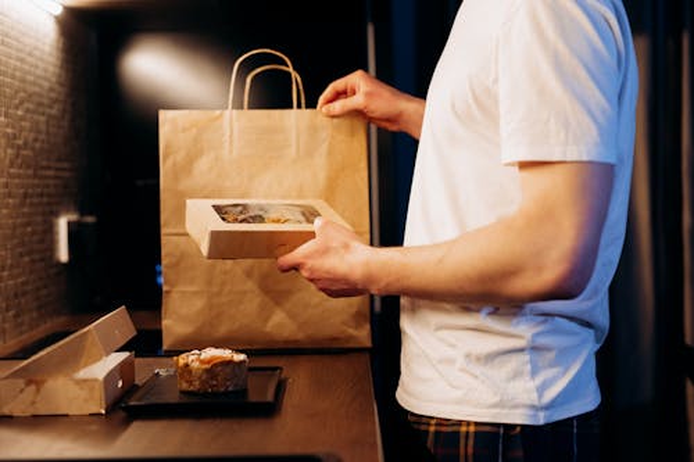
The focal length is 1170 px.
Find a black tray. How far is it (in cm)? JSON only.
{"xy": [204, 404], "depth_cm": 141.8}
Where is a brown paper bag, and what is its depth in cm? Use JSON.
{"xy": [257, 174], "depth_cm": 170.1}
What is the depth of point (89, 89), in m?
2.055
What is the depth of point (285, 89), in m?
2.021
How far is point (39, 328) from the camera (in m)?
1.846
